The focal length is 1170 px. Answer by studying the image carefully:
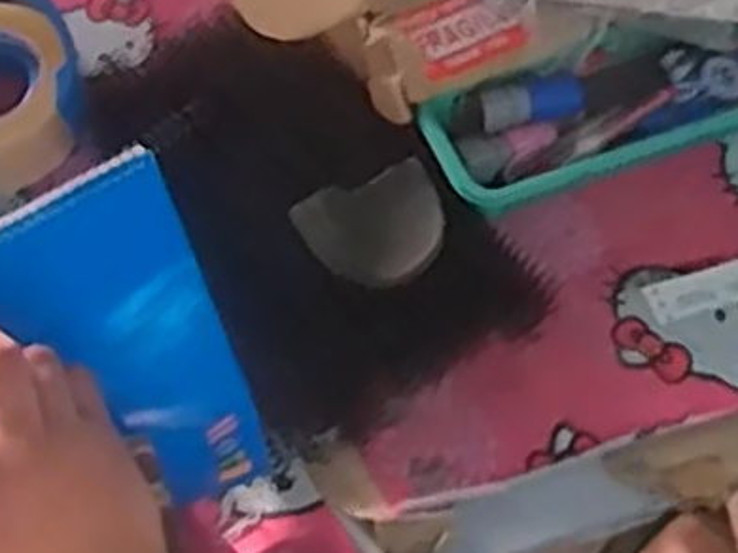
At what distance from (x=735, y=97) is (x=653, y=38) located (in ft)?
0.196

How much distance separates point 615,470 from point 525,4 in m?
0.268

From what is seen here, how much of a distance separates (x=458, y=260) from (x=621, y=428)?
12.6cm

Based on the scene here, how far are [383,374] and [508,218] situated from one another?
0.402 feet

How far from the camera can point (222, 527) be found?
0.635 m

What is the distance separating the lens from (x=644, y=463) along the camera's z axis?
0.665 meters

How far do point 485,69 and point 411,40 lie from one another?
0.048 m

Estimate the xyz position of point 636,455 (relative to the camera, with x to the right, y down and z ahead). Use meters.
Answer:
(0.141, 0.093, 0.666)

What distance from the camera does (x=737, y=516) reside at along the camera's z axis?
87.6 centimetres

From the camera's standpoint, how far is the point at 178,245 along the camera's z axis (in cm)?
56.6

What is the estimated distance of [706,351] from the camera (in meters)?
0.700

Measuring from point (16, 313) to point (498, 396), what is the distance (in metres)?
0.278

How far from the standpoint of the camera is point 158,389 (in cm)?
57.3

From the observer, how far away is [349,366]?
2.205 ft

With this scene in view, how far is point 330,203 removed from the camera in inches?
25.83

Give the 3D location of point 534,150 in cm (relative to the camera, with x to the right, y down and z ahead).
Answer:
(9.9, -7.7, 72.2)

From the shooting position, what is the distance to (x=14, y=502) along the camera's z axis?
456 millimetres

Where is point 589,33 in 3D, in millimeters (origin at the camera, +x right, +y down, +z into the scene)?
(133, -148, 720)
